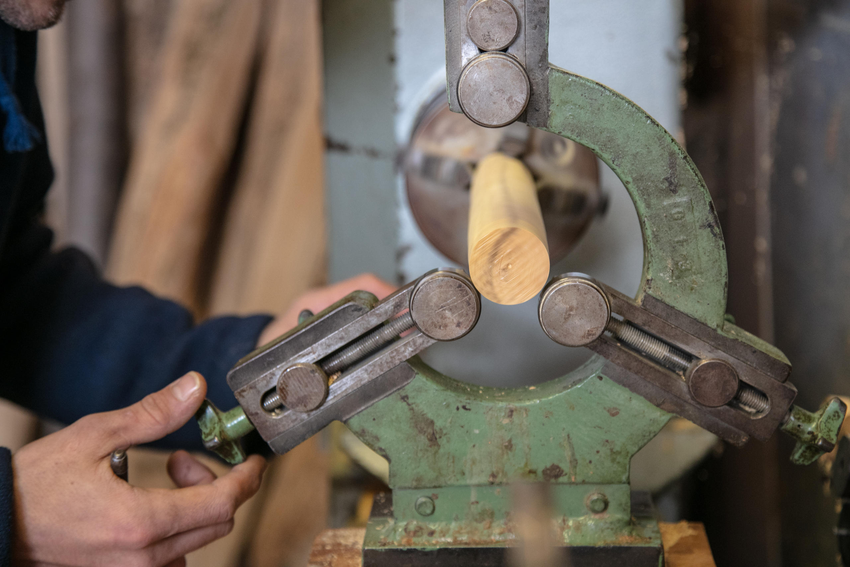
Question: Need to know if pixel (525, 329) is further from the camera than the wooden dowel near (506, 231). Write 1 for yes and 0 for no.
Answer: 1

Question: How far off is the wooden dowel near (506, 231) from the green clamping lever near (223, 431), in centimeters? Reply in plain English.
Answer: I get 28.8 centimetres.

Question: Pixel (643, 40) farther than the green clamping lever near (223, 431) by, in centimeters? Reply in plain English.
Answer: Something like 26.6 centimetres.

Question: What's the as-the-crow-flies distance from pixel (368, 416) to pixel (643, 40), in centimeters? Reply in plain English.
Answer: Approximately 53.8 centimetres.

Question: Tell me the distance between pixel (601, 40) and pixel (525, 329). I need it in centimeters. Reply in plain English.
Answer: Around 32.1 centimetres.

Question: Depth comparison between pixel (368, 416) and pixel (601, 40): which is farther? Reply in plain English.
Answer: Pixel (601, 40), by depth.

